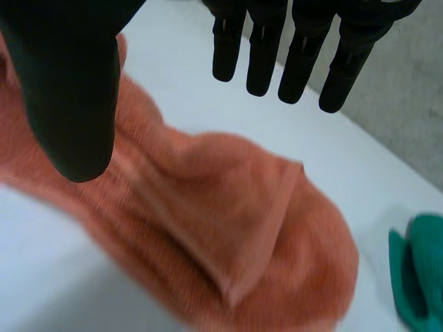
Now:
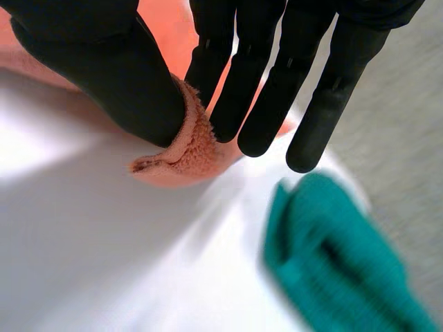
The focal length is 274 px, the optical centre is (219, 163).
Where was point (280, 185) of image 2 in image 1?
[393, 231]
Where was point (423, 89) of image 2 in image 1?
out of view
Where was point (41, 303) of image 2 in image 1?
out of view
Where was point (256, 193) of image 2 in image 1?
[375, 245]
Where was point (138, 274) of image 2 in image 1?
out of view
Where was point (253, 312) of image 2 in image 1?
out of view
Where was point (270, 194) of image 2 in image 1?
[387, 243]
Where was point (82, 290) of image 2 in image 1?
out of view
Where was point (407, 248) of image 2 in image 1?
out of view
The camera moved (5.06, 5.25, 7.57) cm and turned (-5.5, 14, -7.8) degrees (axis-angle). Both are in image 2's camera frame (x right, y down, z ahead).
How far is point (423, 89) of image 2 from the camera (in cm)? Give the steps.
Same point in image 1: out of view, so can't triangulate
Estimated depth ≈ 49.2 cm
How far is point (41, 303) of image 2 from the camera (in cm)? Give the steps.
Same point in image 1: out of view, so can't triangulate
Estimated depth ≈ 12.4 cm
